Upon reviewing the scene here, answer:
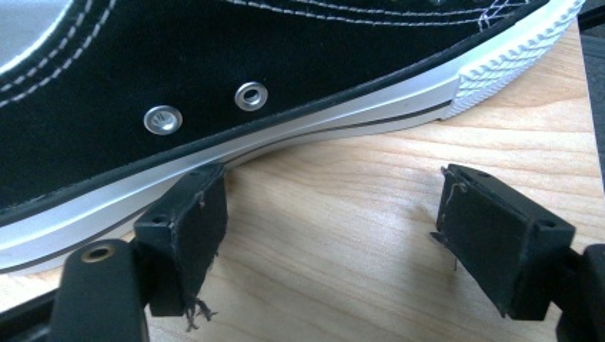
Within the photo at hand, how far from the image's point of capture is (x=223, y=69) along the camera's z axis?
71 mm

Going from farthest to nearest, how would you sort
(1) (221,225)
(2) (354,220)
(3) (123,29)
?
(2) (354,220), (1) (221,225), (3) (123,29)

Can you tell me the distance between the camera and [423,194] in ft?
0.363

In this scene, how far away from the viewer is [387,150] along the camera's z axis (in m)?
0.119

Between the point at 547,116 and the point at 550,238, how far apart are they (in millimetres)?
92

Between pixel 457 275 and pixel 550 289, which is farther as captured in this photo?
pixel 457 275

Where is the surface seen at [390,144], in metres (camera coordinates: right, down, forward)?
(0.034, -0.010, 0.121)

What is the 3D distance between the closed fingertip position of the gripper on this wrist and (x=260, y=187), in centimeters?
2.4

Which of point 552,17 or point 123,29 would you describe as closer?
point 123,29

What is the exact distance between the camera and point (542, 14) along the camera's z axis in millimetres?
102

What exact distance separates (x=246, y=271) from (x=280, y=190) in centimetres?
3.0

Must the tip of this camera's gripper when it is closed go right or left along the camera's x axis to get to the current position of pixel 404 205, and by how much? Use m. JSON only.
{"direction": "right", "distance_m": 0.027}

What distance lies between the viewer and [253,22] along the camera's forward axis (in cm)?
6.7

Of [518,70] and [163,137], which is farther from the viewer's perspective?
[518,70]

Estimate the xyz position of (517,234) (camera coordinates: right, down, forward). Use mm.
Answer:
(45, 13, 64)

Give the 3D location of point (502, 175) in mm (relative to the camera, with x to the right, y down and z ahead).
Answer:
(74, 2, 113)

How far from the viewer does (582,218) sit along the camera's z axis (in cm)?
10.5

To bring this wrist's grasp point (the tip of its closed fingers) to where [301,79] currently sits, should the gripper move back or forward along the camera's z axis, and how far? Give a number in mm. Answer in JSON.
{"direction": "back", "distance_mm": 31}

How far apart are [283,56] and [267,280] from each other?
0.067m

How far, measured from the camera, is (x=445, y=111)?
0.386ft

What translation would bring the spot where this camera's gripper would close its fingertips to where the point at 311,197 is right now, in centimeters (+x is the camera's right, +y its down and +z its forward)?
(-0.5, 0.3, -0.2)

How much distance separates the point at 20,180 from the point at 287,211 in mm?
71

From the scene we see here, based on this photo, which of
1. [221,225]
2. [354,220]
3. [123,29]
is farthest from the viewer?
[354,220]

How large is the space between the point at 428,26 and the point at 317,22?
3.7 centimetres

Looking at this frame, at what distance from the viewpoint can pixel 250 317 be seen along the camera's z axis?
0.093 meters

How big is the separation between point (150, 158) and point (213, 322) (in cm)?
5.2

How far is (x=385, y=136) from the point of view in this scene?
0.123m
